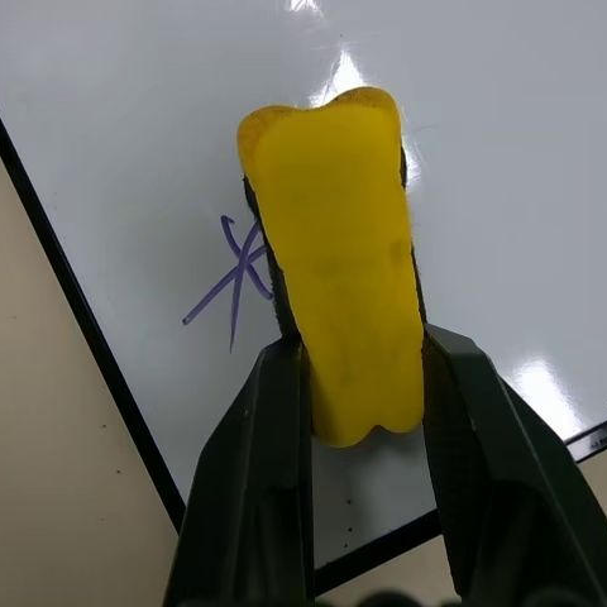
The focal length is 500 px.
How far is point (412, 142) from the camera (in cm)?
12.5
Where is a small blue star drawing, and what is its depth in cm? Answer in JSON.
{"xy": [230, 277], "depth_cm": 12.8}
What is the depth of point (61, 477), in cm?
12.7
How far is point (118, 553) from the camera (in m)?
0.126
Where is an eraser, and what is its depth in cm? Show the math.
Position in the image: (338, 267)
Opposite edges: (314, 108), (380, 426)
Apparent span = √((380 − 314)² + (426 − 108)²) = 325 px
Actual span ≈ 5.9 cm
Distance from the camera = focal length × actual span / apparent span = 500 × 5.9 / 325 = 9.1 cm
